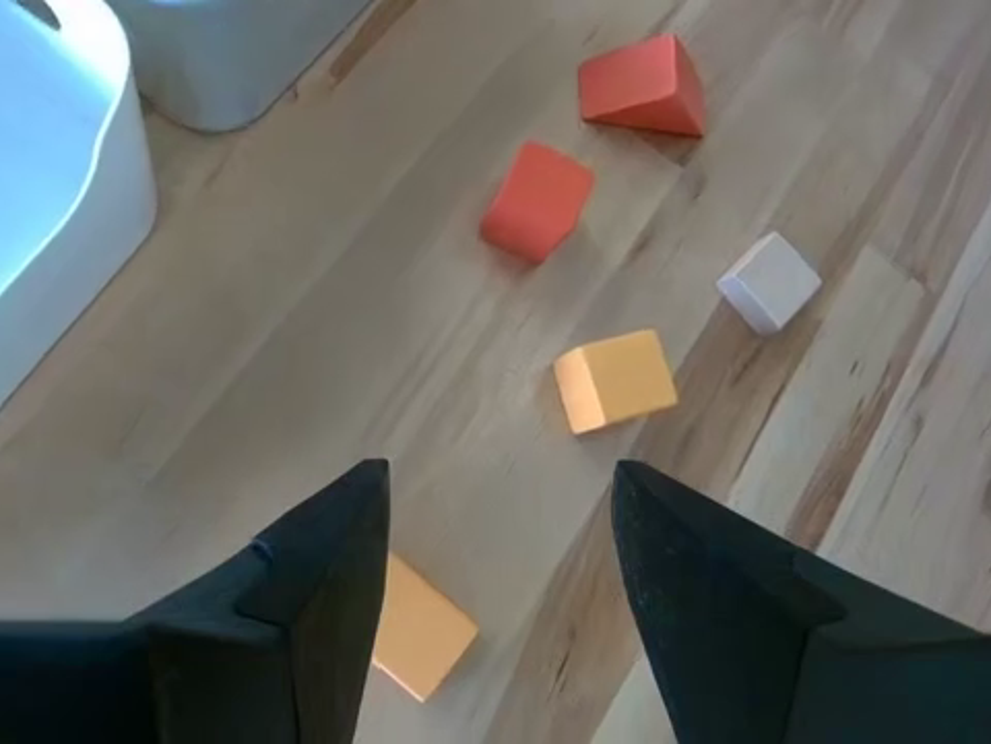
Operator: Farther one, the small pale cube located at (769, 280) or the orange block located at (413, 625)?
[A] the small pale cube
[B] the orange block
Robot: A
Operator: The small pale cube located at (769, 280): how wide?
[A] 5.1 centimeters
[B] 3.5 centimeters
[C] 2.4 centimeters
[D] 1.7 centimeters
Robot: B
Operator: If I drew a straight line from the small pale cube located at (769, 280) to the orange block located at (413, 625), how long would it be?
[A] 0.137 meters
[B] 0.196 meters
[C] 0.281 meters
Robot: B
